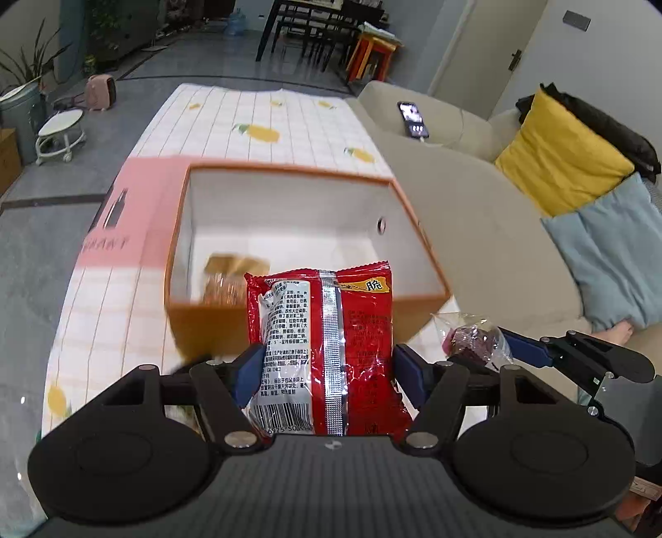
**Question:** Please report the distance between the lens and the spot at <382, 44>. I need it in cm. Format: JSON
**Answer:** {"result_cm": 199}

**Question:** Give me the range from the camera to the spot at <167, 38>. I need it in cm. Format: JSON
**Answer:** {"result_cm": 272}

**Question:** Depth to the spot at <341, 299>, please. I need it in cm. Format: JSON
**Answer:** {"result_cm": 15}

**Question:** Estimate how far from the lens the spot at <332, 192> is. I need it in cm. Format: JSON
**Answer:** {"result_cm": 44}

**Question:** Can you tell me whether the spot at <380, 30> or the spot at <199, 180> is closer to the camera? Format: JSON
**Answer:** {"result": "spot at <199, 180>"}

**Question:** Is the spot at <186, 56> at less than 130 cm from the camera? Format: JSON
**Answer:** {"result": false}

